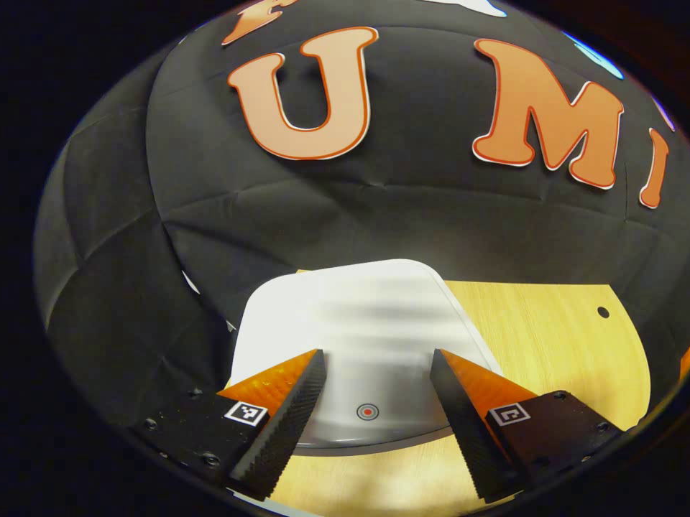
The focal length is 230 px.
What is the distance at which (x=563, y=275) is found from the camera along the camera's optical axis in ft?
1.540

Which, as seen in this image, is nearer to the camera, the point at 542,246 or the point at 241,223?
the point at 542,246

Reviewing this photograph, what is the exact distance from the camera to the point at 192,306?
2.011 ft

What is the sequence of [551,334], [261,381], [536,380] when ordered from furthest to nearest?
[551,334], [536,380], [261,381]

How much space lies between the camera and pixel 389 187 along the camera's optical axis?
437mm

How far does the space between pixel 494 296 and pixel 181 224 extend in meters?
0.957

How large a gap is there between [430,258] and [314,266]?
332 millimetres

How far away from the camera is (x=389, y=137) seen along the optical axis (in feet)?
1.174

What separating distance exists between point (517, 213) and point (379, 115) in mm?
370

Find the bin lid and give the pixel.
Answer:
(353, 323)

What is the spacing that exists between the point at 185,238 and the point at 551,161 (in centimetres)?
96.7

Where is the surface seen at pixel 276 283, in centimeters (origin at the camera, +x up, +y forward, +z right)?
(-3.3, 26.0, -8.1)

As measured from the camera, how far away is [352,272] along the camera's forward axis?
26.4 cm

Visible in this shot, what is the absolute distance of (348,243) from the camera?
1.899 feet

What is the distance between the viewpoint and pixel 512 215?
0.402 metres

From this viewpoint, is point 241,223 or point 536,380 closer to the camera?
point 536,380

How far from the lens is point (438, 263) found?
0.566 m

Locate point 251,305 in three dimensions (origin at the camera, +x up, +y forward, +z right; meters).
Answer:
(-0.058, 0.236, -0.104)
